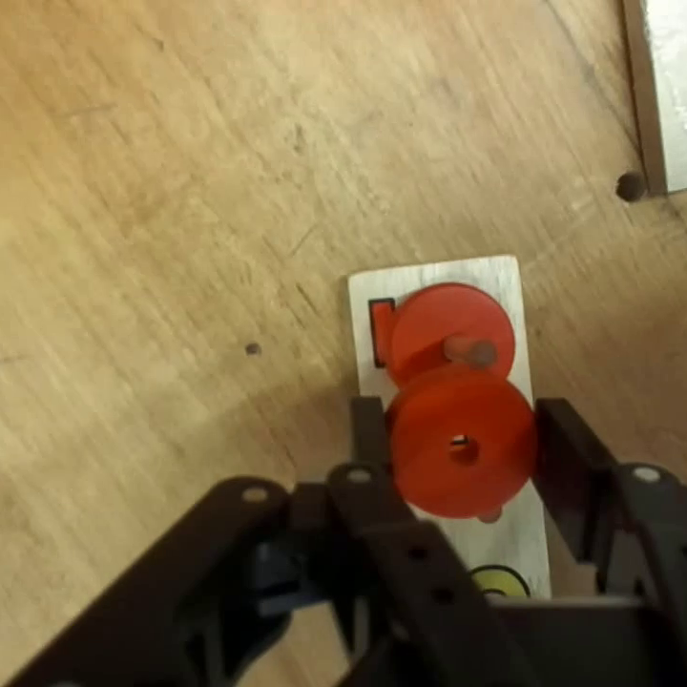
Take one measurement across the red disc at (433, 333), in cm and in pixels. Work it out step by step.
Physical size: about 3.7 cm
Edges: (389, 338), (511, 327)
Size in pixels = sqrt((511 - 389)^2 + (338 - 327)^2) = 122 px
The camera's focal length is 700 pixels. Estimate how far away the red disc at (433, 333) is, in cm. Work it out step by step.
Depth = focal length * physical size / size in pixels = 700 * 3.7 / 122 = 21.2 cm
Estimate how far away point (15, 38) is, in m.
0.220
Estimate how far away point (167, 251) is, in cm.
22.6
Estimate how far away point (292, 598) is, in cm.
11.8
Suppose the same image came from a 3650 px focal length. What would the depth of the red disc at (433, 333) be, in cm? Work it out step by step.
Depth = focal length * physical size / size in pixels = 3650 * 3.7 / 122 = 110.7 cm
